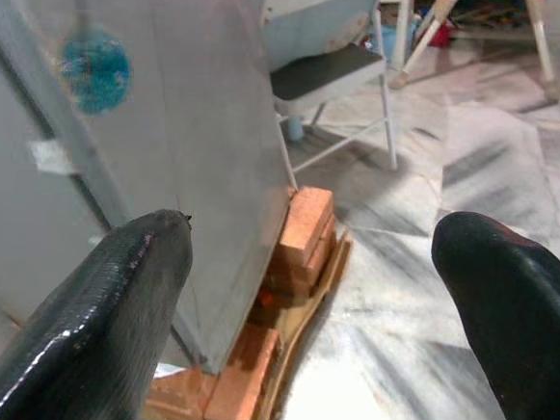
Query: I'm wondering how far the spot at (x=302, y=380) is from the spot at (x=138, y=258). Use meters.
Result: 0.828
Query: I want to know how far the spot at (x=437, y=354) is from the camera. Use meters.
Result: 0.829
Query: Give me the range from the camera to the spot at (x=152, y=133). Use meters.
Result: 0.420
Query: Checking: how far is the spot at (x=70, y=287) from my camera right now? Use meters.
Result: 0.065
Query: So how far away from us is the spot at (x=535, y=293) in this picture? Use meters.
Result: 0.066
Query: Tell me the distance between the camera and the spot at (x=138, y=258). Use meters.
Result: 0.072
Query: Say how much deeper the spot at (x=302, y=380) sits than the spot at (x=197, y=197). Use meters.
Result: 0.304
